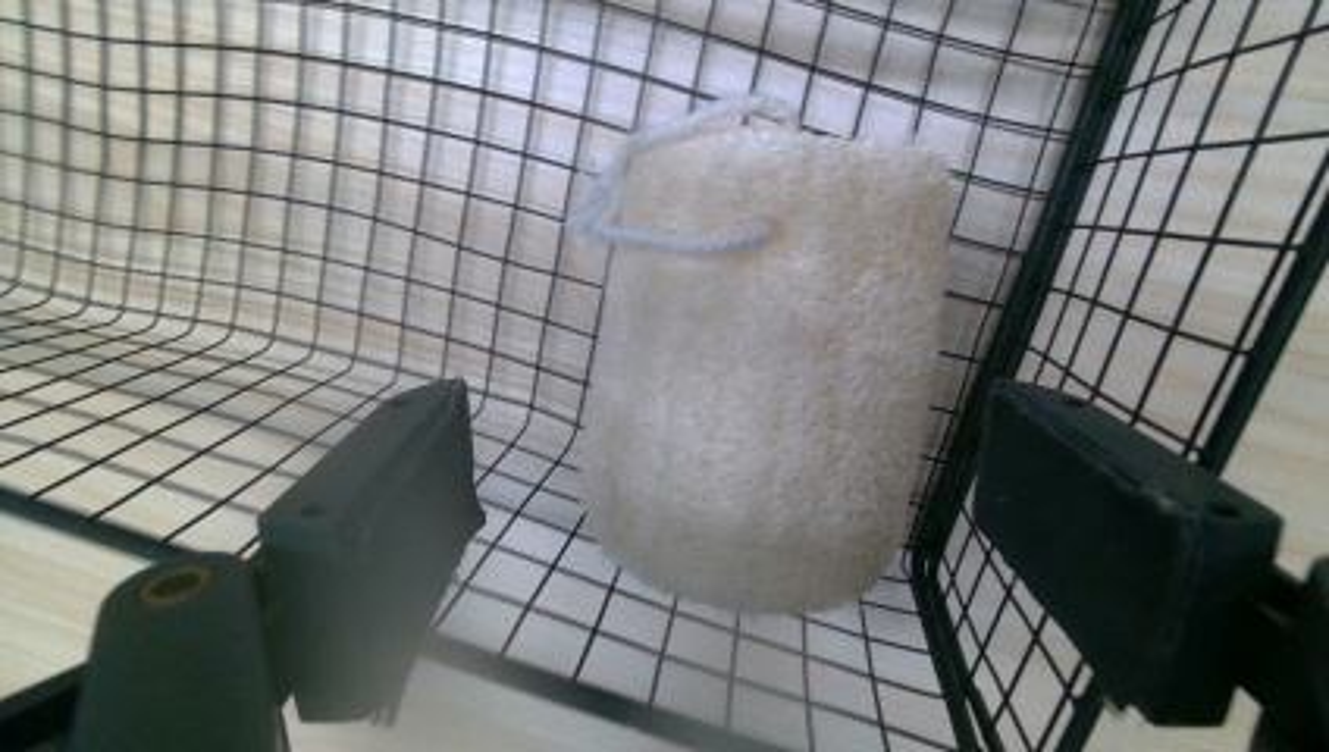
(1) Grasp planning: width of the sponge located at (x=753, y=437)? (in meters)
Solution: 0.058 m.
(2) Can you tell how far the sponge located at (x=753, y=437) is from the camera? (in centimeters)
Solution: 10.8 cm.
